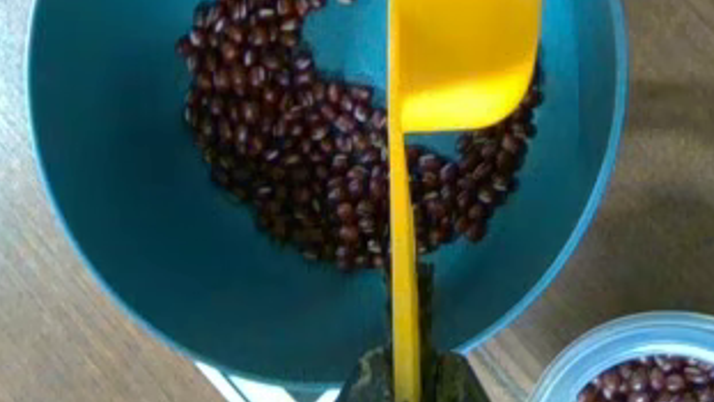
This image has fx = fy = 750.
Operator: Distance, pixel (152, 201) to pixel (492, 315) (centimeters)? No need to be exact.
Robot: 12 cm
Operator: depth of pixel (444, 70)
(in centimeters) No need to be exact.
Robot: 14 cm
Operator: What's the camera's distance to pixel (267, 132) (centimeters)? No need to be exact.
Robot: 26 cm
